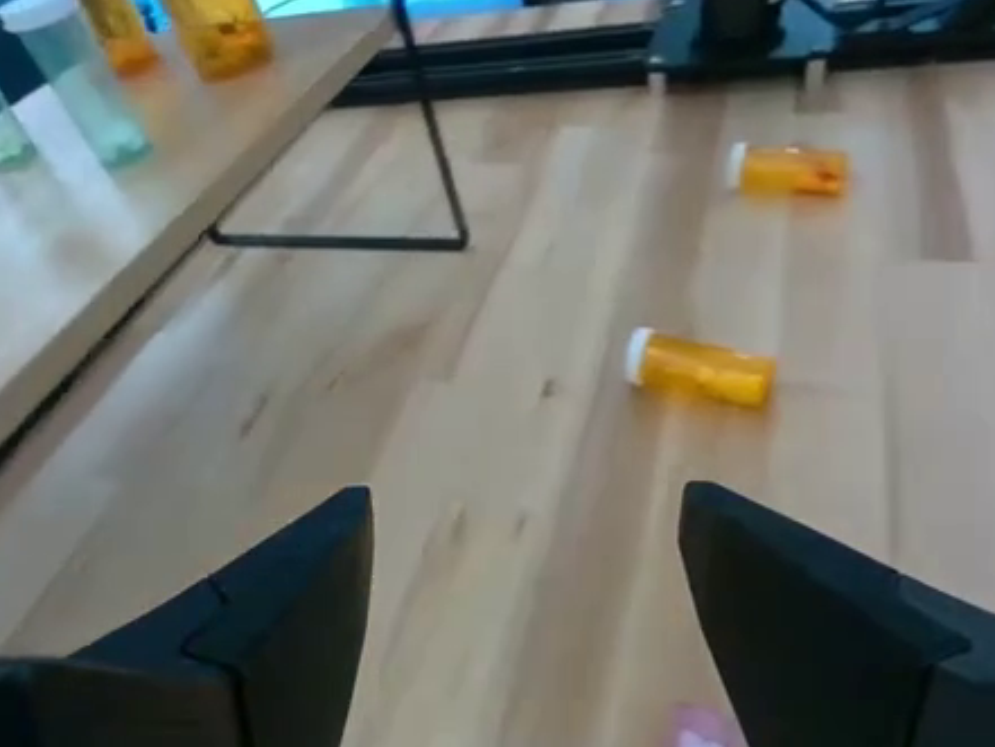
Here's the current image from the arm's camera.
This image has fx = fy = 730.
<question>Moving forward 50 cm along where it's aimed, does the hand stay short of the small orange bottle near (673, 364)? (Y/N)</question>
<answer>N.</answer>
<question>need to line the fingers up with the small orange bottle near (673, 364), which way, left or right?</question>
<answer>My answer: right.</answer>
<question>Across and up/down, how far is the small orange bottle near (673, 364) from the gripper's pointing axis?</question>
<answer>Move the gripper 8.6 cm right and 4.6 cm down.</answer>
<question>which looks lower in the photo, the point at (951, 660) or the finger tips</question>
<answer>The point at (951, 660) is lower in the photo.</answer>
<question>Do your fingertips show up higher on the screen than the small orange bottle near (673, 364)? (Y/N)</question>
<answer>N.</answer>
